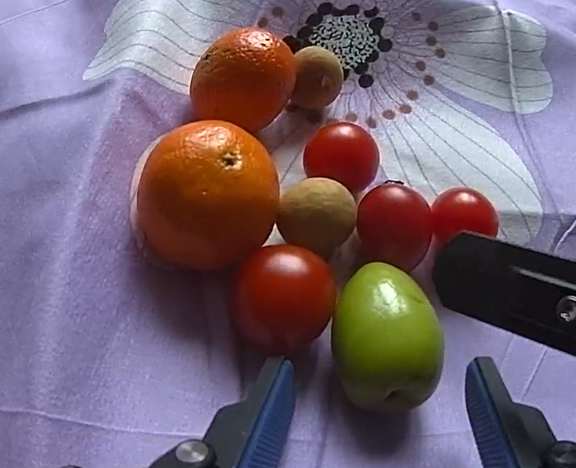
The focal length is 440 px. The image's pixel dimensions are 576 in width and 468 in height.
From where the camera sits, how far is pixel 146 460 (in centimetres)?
10.3

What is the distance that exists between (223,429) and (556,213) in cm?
16.3

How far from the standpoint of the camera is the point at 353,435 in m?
0.120

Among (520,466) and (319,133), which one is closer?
(520,466)

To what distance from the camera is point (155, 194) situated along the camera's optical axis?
4.80 inches

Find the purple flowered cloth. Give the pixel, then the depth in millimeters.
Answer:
(25, 290), 113 millimeters

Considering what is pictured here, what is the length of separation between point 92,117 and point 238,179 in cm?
6.1

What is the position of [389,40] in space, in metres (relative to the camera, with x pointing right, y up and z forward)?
(0.047, 0.098, 0.204)

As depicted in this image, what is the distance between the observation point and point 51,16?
20.1 cm

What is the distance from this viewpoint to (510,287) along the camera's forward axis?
0.083 m

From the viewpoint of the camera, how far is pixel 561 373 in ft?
0.450

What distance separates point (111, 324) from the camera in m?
0.120

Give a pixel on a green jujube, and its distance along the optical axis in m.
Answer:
(387, 335), 0.113 m

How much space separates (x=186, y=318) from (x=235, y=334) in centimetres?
1.6

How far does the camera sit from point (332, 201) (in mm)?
144

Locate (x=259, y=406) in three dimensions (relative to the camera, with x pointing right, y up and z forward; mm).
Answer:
(-8, -38, 94)

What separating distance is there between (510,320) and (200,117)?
0.422 feet

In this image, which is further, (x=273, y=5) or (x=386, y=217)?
(x=273, y=5)

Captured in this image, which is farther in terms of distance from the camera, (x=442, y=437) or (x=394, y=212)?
(x=394, y=212)
